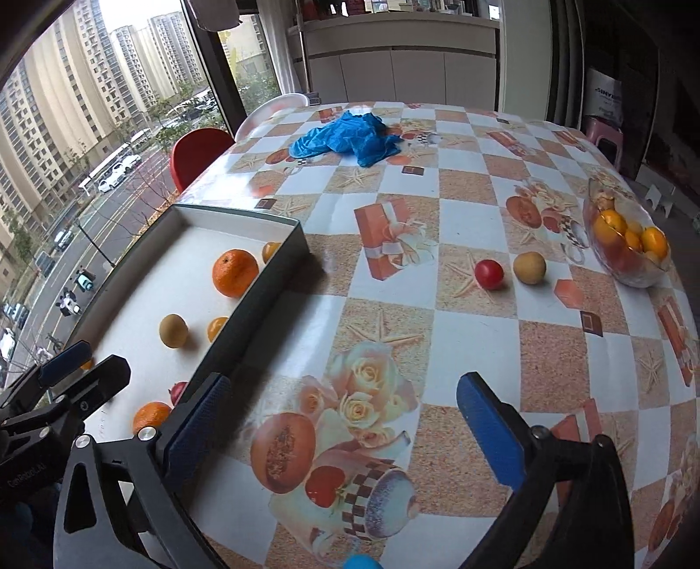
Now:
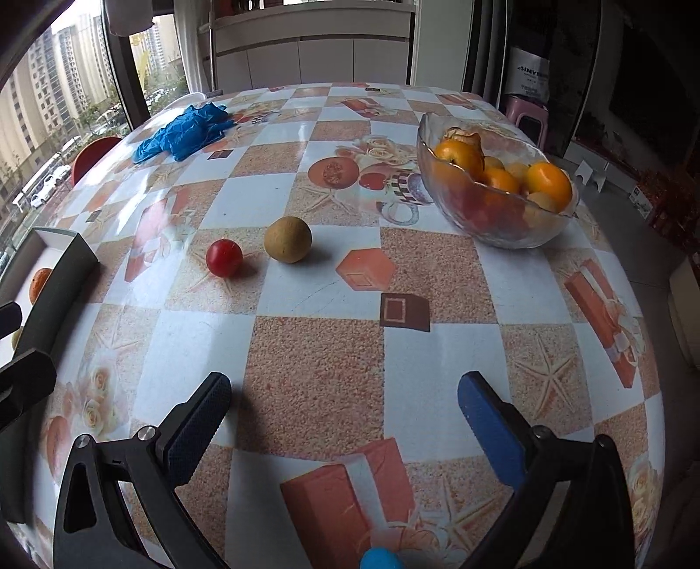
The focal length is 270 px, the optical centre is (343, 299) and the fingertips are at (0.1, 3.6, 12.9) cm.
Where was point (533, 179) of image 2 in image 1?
[647, 240]
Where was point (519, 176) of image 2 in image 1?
[636, 233]
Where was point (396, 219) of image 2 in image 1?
[574, 259]
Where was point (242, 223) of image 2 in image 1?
[479, 245]
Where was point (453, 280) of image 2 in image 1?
[608, 305]
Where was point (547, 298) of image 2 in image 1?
[649, 322]
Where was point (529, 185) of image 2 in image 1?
[645, 244]
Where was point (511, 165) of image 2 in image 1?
[631, 223]
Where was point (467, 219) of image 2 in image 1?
[612, 265]
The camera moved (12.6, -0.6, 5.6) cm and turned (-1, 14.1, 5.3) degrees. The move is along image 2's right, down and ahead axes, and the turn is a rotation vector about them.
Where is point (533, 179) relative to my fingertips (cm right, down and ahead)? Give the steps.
In image 1: (647, 240)
Lens distortion: too large to triangulate
Depth ≈ 13.5 cm
Right of the camera ≈ 12.8 cm
Down from the camera ≈ -8.1 cm
From the fingertips = (right, down, depth) − fingertips = (12.8, -8.1, 13.5) − (0.1, 3.6, 12.9) = (12.7, -11.7, 0.6) cm
Between the fingers? no
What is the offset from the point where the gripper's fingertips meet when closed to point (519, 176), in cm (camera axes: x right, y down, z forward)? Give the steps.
In image 1: (636, 233)
Lens distortion: too large to triangulate
Depth ≈ 15.4 cm
Right of the camera ≈ 13.2 cm
Down from the camera ≈ -9.2 cm
From the fingertips = (right, down, depth) − fingertips = (13.2, -9.2, 15.4) − (0.1, 3.6, 12.9) = (13.1, -12.8, 2.5) cm
Between the fingers? no
